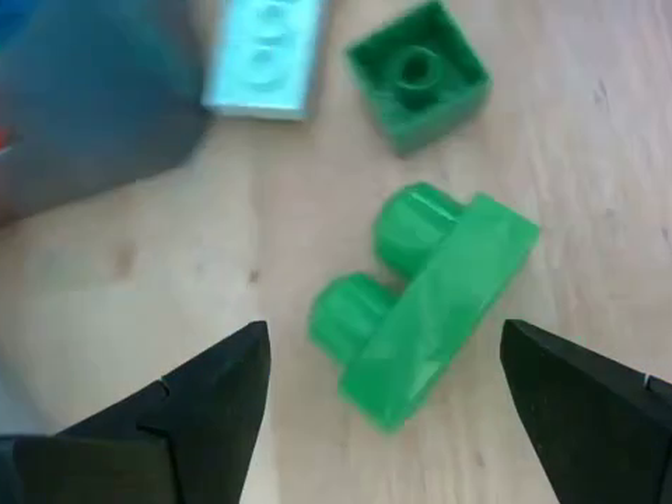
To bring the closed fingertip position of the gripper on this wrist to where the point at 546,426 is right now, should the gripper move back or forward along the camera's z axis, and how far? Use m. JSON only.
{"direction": "back", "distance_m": 0.024}

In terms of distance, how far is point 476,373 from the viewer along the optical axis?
14.2 centimetres

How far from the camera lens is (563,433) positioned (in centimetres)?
8.0

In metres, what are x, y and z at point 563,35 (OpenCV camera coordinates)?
(0.076, -0.072, 0.149)

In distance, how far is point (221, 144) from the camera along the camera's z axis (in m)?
0.17

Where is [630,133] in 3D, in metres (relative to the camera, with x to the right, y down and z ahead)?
(0.093, -0.037, 0.141)

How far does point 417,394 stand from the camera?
118 mm

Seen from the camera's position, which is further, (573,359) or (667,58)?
(667,58)

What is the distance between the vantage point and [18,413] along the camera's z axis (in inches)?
6.33

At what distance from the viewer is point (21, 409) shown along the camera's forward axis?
163 mm

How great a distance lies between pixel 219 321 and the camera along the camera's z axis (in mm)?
161

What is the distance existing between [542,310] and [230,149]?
0.12m

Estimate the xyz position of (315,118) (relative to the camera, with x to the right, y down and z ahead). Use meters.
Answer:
(-0.007, -0.048, 0.163)

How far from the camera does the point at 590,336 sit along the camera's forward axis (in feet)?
0.45

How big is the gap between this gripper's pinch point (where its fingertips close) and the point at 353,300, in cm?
2.1

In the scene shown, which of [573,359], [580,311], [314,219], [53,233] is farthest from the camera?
[53,233]

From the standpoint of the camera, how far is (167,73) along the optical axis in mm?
142

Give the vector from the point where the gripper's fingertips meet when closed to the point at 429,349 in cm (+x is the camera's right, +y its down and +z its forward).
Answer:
(1.3, 0.5, 0.8)

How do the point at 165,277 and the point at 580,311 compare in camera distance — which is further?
the point at 165,277

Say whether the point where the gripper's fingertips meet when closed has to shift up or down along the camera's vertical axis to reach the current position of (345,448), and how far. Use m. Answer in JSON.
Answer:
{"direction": "down", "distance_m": 0.044}

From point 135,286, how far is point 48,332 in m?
0.04

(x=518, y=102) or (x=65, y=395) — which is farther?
(x=65, y=395)

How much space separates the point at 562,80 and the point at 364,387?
0.384ft

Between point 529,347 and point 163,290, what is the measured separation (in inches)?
5.03

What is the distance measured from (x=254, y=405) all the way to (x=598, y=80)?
0.472 feet

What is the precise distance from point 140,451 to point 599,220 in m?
0.14

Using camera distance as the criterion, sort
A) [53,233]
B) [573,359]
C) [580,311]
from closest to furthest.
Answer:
[573,359], [580,311], [53,233]
